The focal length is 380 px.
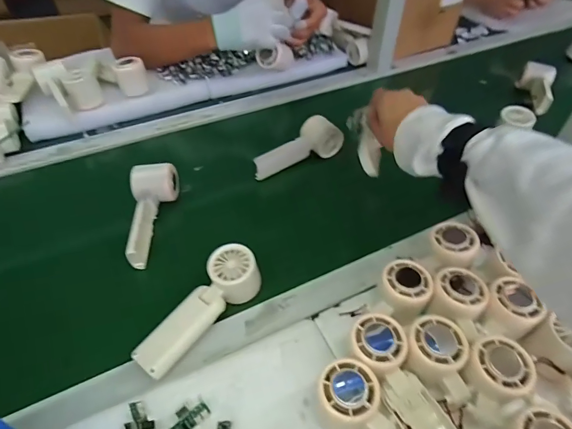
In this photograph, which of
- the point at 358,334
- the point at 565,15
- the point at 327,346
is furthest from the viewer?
the point at 565,15

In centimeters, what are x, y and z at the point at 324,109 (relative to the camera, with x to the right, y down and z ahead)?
(9.0, -24.3, 87.6)

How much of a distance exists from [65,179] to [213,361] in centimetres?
50.2

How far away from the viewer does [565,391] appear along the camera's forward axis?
36.5 centimetres

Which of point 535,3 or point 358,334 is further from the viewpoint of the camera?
point 535,3

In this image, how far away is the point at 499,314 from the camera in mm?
396

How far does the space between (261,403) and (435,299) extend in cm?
21.0

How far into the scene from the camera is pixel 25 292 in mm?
623

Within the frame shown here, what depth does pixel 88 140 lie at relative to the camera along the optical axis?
0.656 metres

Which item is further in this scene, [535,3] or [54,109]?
[535,3]

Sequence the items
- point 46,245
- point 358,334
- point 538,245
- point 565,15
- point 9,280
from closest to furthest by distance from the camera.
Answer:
point 538,245 → point 358,334 → point 9,280 → point 46,245 → point 565,15

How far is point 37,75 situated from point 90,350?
0.497m

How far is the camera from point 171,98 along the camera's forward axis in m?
0.734

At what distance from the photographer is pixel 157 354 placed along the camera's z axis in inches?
15.43

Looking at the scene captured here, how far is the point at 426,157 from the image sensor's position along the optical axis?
39.3 cm

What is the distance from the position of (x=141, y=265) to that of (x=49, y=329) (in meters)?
0.283

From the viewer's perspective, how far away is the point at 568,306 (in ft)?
0.948

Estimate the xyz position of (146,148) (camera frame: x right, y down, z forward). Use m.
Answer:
(-0.305, -0.144, 0.825)

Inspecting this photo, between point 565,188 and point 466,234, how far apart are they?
0.588 ft

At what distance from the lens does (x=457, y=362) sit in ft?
1.157

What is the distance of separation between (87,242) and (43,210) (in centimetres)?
9.4

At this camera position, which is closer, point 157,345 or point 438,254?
point 157,345

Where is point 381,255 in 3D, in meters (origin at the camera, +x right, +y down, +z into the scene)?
(0.130, 0.056, 0.511)
